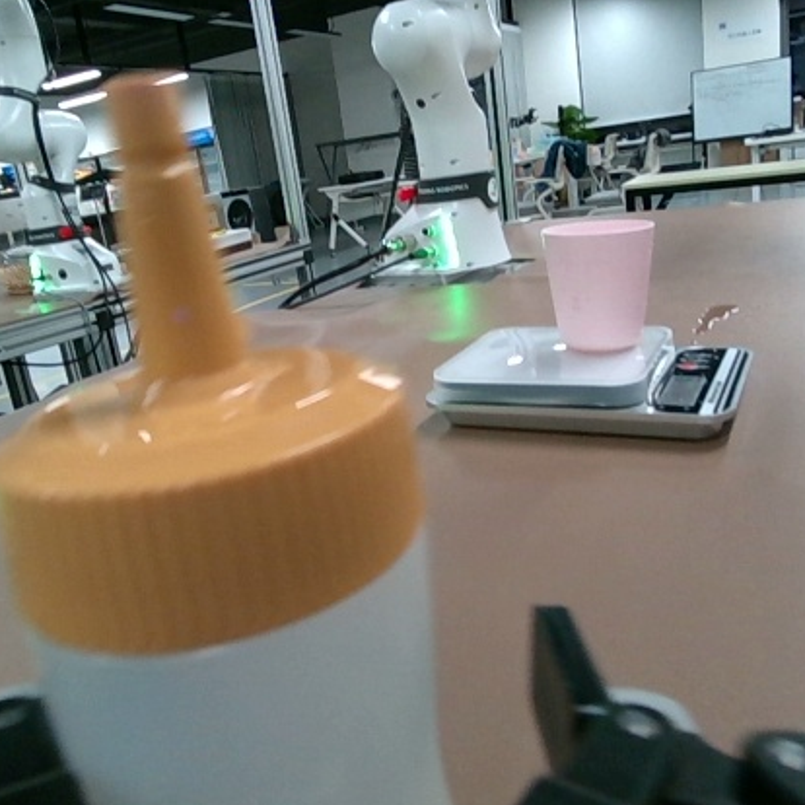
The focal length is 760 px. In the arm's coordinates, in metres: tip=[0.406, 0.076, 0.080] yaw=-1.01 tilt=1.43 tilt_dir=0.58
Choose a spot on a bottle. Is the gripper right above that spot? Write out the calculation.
Bottle: at (242, 665)
Where the gripper would land: below the picture
Error right in the picture ≈ 0.000 m
Error up in the picture ≈ -0.072 m, ignoring height (the point only appears above the landing spot because of the viewpoint)
Picture right, in the arm's axes = (cos(yaw), sin(yaw)) = (cos(-1.01), sin(-1.01)) = (0.532, -0.847)
Picture up, in the arm's axes = (-sin(yaw), cos(yaw)) = (0.847, 0.532)
Move = error right × picture right + error up × picture up = 0.000 × (0.532, -0.847) + (-0.072) × (0.847, 0.532) = (-0.061, -0.038) m
Target = tip + move = (0.406, 0.076) + (-0.061, -0.038) = (0.345, 0.038) m
Distance to move = √((-0.061)² + (-0.038)²) = 0.072 m
Lined up (within 0.02 m)? 0.072 ≥ 0.02, so no
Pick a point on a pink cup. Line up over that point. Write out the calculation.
Pink cup: at (599, 280)
Where the gripper would land: below the picture
Error right in the picture ≈ 0.148 m
Error up in the picture ≈ 0.350 m
Picture right, in the arm's axes = (cos(yaw), sin(yaw)) = (cos(-1.01), sin(-1.01)) = (0.532, -0.847)
Picture up, in the arm's axes = (-sin(yaw), cos(yaw)) = (0.847, 0.532)
Move = error right × picture right + error up × picture up = 0.148 × (0.532, -0.847) + 0.350 × (0.847, 0.532) = (0.375, 0.061) m
Target = tip + move = (0.406, 0.076) + (0.375, 0.061) = (0.781, 0.137) m
Distance to move = √(0.375² + 0.061²) = 0.380 m
Already lined up (within 0.02 m)? 0.380 ≥ 0.02, so no
